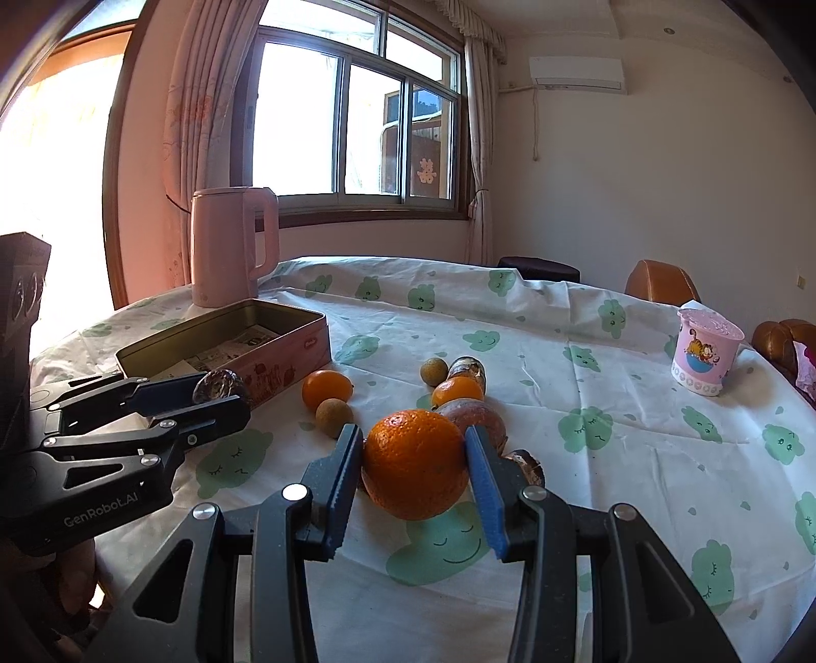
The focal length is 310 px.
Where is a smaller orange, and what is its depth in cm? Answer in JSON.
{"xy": [321, 385], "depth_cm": 23.1}
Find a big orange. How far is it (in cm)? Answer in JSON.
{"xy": [414, 466], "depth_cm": 10.8}
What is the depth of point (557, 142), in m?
1.887
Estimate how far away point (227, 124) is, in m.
0.824
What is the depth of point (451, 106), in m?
1.883
